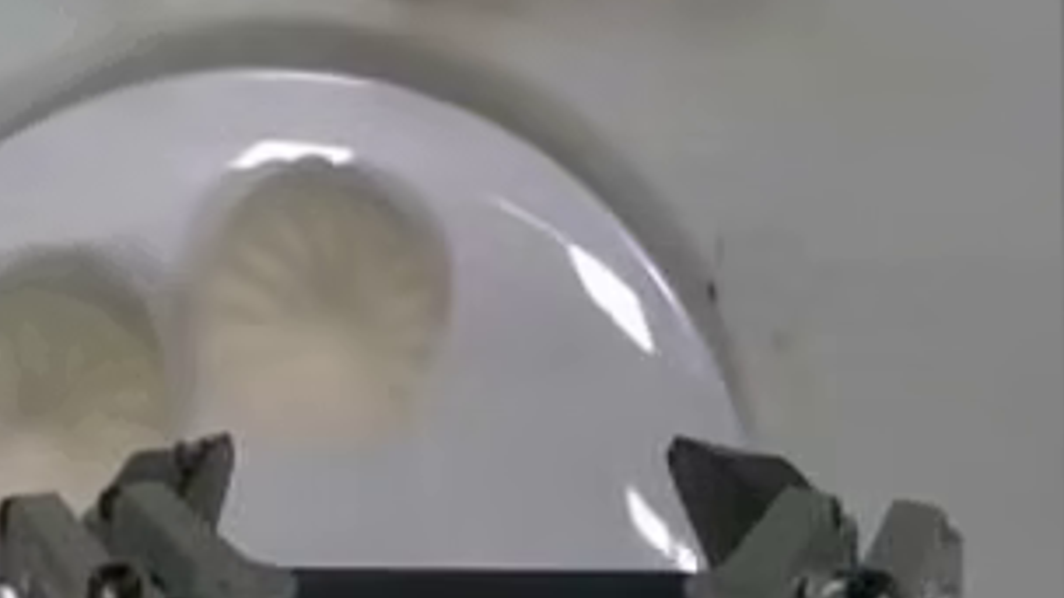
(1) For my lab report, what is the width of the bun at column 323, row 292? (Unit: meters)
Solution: 0.087 m.
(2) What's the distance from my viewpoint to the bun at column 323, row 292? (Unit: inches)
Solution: 14.8 in.
